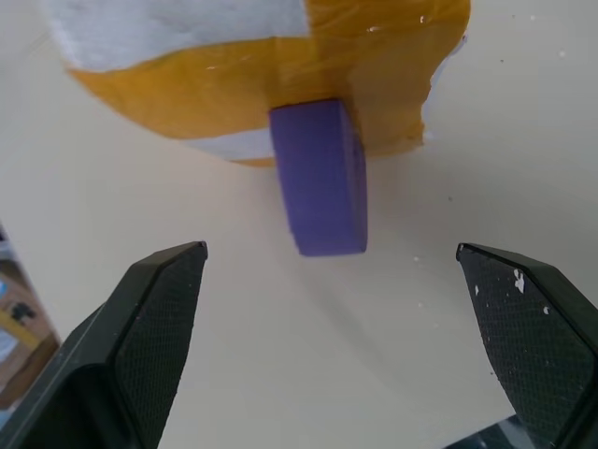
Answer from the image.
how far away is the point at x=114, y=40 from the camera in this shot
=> about 3 inches
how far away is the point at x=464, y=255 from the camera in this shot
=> about 4 inches
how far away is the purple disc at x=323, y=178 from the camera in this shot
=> about 4 inches
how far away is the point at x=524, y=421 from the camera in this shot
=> about 3 inches
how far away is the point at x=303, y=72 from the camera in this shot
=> about 3 inches
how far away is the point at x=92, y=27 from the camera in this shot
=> about 3 inches
